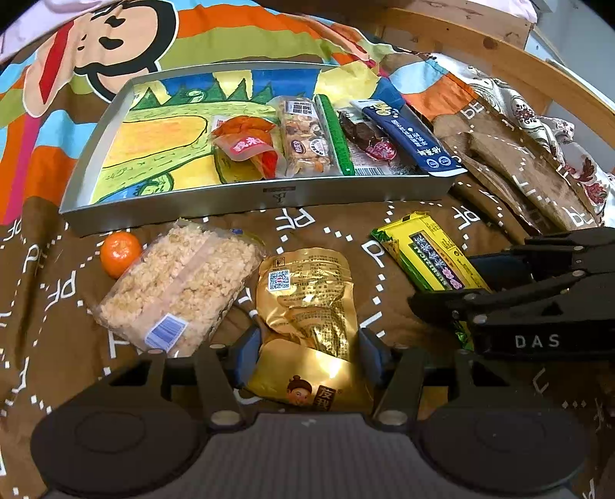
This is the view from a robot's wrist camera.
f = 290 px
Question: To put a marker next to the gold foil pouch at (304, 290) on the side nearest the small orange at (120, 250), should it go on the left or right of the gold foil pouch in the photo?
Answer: left

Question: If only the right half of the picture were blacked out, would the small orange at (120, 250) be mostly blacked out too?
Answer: no

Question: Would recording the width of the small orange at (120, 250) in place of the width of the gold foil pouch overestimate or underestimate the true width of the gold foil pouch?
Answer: underestimate

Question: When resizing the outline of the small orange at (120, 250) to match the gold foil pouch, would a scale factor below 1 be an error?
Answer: yes

